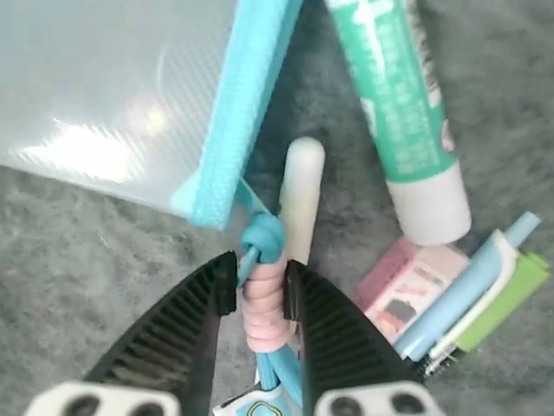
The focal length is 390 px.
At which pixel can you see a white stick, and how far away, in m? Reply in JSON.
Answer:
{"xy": [302, 191], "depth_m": 0.116}

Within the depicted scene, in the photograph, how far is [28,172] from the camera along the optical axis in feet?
0.406

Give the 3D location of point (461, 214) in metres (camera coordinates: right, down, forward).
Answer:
(0.051, 0.002, 0.114)

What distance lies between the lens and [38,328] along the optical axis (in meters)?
0.150

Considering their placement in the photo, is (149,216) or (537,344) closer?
(149,216)

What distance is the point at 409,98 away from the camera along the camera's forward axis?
0.326 feet

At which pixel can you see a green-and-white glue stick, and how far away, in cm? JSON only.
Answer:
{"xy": [402, 113], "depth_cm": 10.1}

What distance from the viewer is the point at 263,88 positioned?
9.6 centimetres

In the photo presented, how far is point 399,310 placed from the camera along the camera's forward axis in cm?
12.6

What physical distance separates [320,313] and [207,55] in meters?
0.077

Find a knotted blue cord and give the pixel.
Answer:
(261, 235)

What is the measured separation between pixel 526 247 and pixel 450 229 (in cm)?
4.0

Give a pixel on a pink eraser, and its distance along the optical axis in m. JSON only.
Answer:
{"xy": [407, 290], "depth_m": 0.123}

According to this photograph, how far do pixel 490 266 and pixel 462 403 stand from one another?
73mm

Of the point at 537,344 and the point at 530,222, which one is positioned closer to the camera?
the point at 530,222

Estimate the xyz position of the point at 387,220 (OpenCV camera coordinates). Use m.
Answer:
(0.034, 0.004, 0.129)

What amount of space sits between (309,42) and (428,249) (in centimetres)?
6.9

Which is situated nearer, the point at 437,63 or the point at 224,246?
the point at 437,63

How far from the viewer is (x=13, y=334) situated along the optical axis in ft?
0.496

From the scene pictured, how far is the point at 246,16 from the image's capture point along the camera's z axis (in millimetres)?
89

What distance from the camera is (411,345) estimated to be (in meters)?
0.134
